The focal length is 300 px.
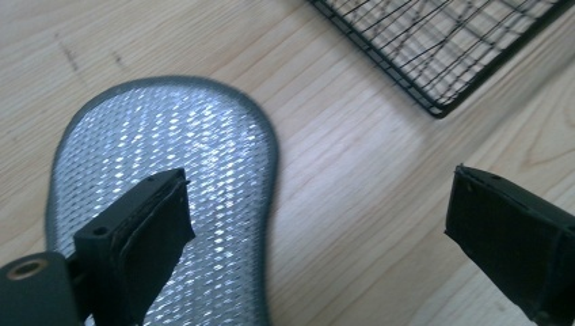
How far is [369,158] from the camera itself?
144 mm

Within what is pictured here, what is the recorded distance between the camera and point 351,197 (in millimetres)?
140

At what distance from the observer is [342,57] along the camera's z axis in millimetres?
159

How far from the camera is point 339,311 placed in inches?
5.07

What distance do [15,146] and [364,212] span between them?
7.35 inches

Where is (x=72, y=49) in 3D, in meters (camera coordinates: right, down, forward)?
(-0.128, -0.068, 0.173)

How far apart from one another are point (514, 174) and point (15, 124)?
0.851 ft

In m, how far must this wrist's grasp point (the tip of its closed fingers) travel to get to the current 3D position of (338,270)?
0.05

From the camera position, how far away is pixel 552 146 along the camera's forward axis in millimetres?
138

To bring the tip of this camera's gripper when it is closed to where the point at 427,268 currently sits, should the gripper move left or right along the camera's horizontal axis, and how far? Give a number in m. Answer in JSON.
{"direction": "right", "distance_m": 0.053}

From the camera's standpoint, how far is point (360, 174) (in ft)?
0.47

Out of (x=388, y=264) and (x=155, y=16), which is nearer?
(x=388, y=264)

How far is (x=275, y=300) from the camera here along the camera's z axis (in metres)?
0.13

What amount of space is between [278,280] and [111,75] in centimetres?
14.5

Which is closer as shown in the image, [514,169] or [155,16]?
[514,169]

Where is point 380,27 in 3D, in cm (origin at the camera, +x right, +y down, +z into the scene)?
(5.2, -7.6, 16.5)

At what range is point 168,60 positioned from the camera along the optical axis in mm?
166

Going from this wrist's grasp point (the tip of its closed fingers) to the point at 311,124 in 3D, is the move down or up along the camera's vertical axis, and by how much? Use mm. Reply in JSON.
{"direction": "up", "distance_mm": 27}

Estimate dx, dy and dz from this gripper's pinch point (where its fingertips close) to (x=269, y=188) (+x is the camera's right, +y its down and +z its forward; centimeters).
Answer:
(-1.8, 0.4, 2.7)

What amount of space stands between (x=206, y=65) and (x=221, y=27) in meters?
0.03

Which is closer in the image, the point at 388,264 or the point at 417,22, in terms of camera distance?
the point at 388,264

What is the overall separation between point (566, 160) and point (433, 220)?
7.0 cm

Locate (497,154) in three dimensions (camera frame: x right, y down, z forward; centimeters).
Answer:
(10.0, -0.4, 13.9)

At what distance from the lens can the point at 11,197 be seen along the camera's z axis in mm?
149

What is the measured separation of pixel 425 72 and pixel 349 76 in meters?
0.04
